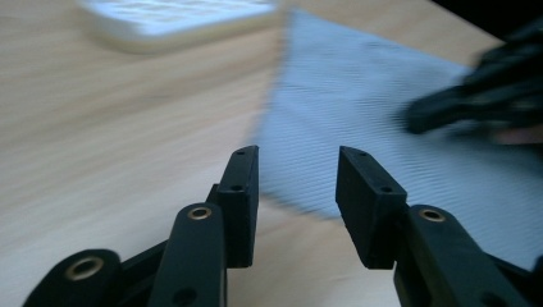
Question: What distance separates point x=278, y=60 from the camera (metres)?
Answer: 0.236 m

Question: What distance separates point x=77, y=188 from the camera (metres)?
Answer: 0.135 m

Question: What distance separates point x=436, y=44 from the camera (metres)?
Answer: 0.337 m

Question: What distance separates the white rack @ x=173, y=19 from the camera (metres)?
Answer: 0.210 m

